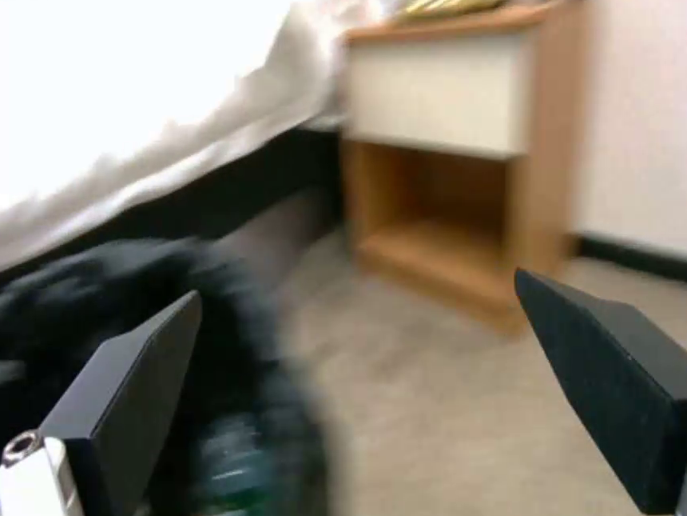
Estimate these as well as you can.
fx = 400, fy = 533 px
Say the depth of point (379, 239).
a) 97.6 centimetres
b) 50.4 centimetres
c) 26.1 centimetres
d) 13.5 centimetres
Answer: a
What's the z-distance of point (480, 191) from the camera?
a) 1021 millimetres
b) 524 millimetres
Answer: a
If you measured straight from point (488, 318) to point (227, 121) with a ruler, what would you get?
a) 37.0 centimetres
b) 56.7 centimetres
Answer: b
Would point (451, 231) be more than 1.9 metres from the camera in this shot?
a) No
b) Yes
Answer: a
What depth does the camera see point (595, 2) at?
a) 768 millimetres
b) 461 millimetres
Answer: a
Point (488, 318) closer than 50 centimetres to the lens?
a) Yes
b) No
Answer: b
